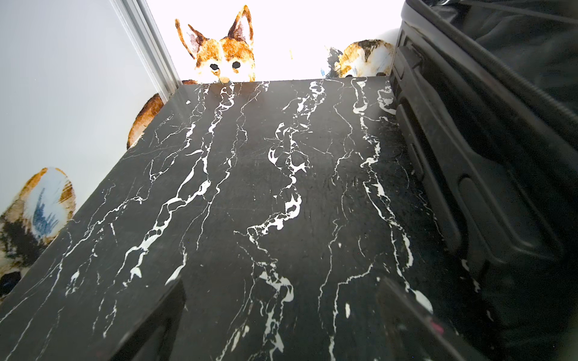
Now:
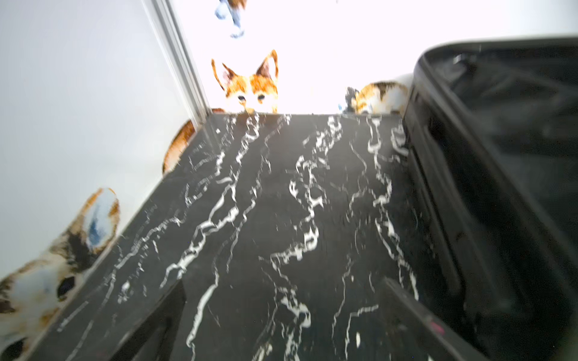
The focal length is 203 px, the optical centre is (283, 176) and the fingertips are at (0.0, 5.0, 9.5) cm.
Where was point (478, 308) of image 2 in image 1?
[484, 256]
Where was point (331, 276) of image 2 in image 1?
[316, 244]
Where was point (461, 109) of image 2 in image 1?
[462, 37]
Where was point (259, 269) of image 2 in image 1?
[235, 244]
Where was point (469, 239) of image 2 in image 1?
[475, 177]
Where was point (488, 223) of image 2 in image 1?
[496, 159]
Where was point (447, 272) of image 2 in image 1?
[445, 226]
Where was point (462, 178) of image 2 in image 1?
[461, 115]
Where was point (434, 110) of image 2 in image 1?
[426, 51]
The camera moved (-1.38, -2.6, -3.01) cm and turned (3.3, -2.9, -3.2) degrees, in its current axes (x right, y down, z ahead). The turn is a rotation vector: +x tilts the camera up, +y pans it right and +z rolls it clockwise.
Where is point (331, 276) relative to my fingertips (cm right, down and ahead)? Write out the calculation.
Same point in image 1: (316, 244)
Lens distortion: small, but non-square pixels can throw off triangulation
Depth ≈ 20.6 cm
Right of the camera ≈ 4.9 cm
Down from the camera ≈ 9.5 cm
Offset = (right, down, depth) − fingertips = (4.9, 9.5, 20.6) − (0.0, 5.0, 9.5) = (4.9, 4.5, 11.1) cm
Would the fingertips close on that exact spot? no
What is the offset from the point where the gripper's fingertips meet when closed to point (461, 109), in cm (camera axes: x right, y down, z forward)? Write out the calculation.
Same point in image 1: (462, 37)
Lens distortion: small
Corrected for the turn = (462, 37) rotated by (-3.3, 2.9, 3.2) degrees = (481, 58)
Disparity in y = 58 − 109 = -51 px
Pixels from centre = 58 − 176 = -118 px
Depth = (focal length × move down − pixels from centre × move ahead) / disparity = (203 × (-2.6) − (-118) × (-3.01)) / (-51) = (-527.8 − 355.18) / (-51) = -882.98 / (-51) = 17.3 cm
Right of the camera ≈ 15.2 cm
Down from the camera ≈ -5.4 cm
Offset = (right, down, depth) − fingertips = (15.2, -5.4, 17.3) − (0.0, 5.0, 9.5) = (15.2, -10.4, 7.8) cm
Would the fingertips close on that exact spot? no
